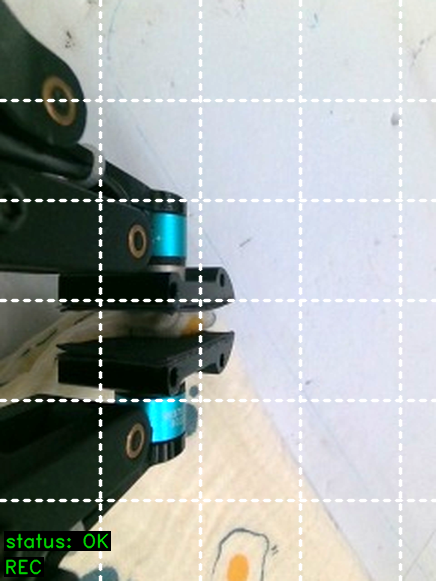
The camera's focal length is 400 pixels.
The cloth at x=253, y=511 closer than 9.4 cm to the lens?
no
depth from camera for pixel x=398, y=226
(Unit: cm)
18.7
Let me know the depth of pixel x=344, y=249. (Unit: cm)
17.1
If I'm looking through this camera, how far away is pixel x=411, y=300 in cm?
19.5
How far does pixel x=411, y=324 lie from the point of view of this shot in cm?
19.6
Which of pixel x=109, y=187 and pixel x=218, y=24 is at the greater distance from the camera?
pixel x=218, y=24
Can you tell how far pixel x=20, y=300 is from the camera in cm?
10.9
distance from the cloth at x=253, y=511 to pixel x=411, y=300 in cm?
12.4
